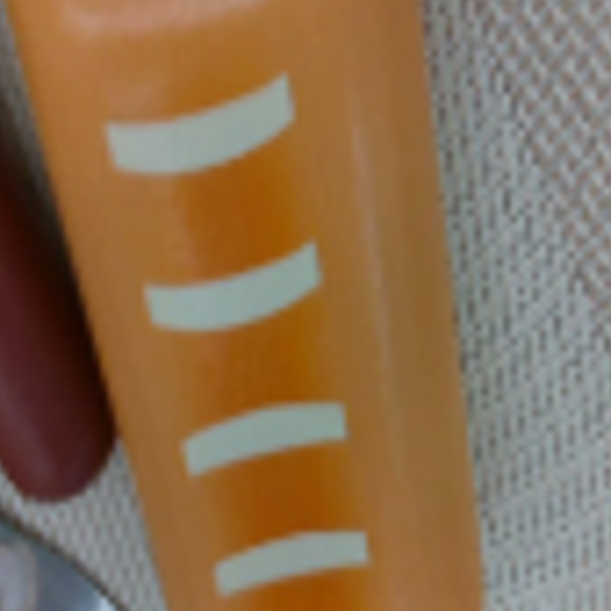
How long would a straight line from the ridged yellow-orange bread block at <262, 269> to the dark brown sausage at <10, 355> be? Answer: Around 4cm, point to point.
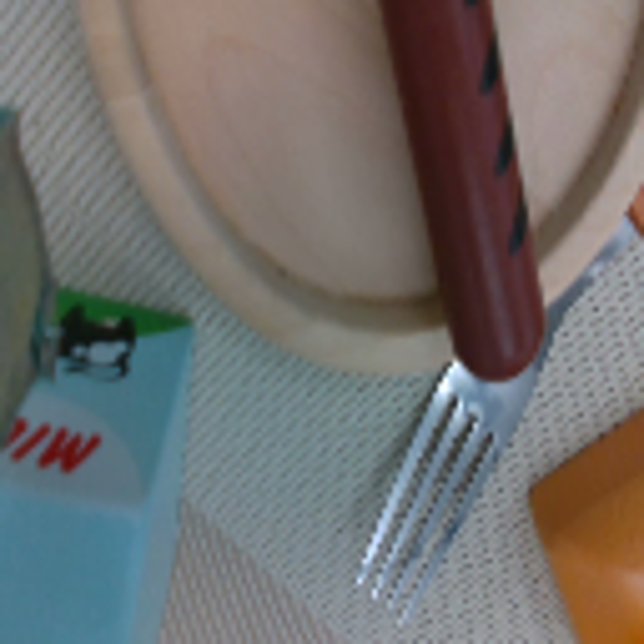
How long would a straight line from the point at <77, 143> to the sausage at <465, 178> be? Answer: Around 9cm, point to point.
